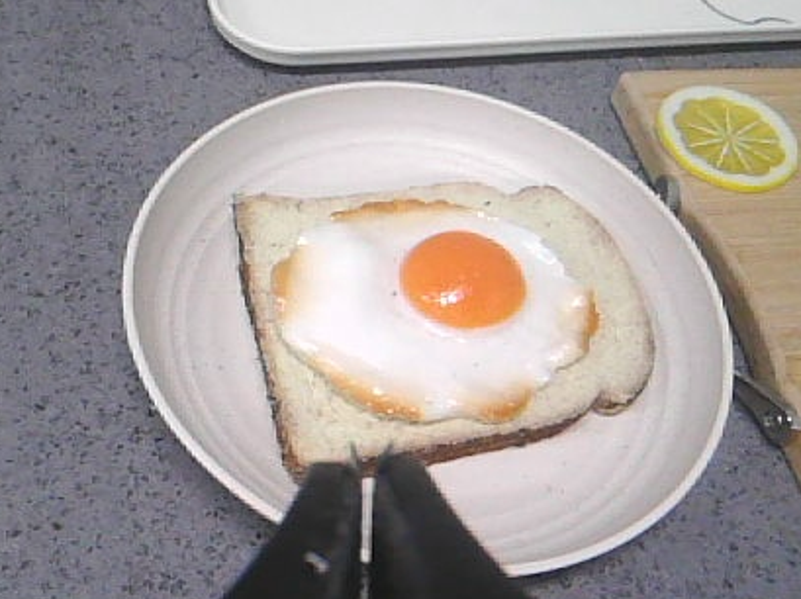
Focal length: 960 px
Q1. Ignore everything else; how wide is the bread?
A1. 5.3 inches

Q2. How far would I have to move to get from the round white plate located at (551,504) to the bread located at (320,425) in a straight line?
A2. 3.0 inches

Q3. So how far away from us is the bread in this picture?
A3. 11.2 inches

